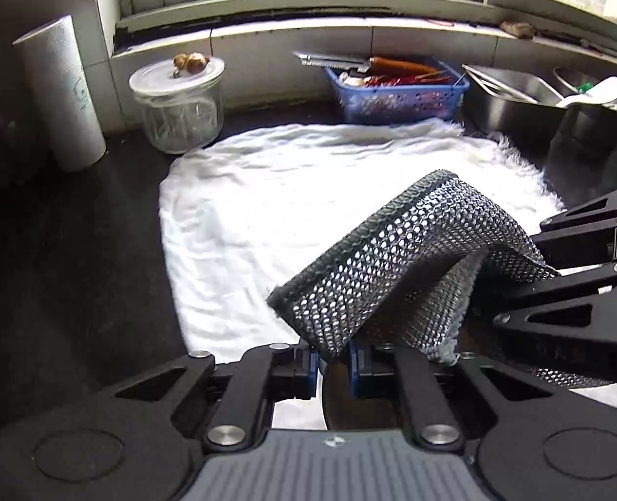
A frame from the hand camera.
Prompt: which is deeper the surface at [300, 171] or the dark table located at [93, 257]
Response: The farther one is the surface at [300, 171].

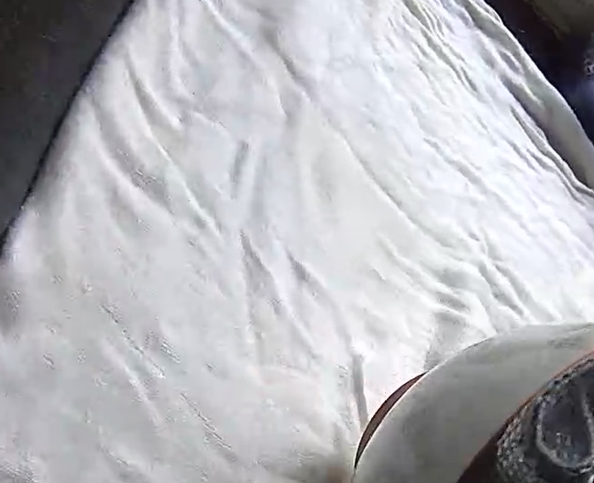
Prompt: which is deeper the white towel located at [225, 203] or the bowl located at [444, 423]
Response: The farther one is the white towel.

